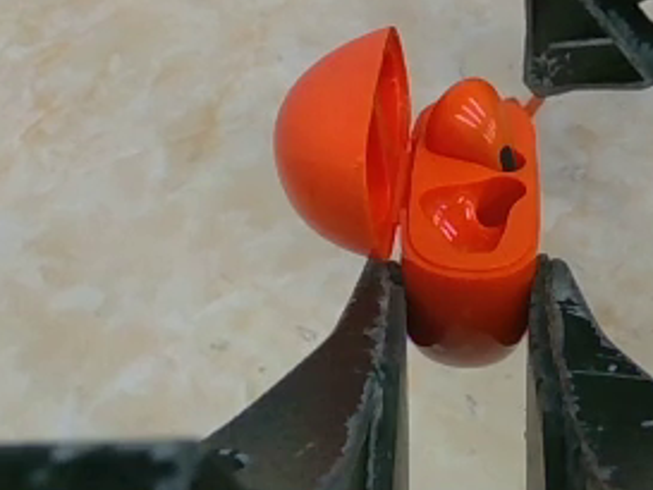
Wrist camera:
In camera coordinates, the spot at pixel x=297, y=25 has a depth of 0.57 m.
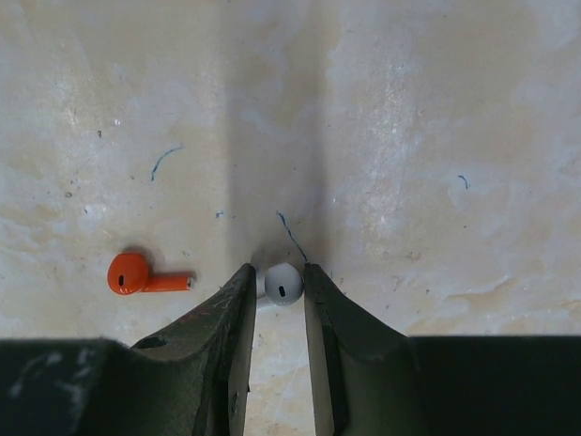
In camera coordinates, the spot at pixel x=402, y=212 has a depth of 0.14 m.
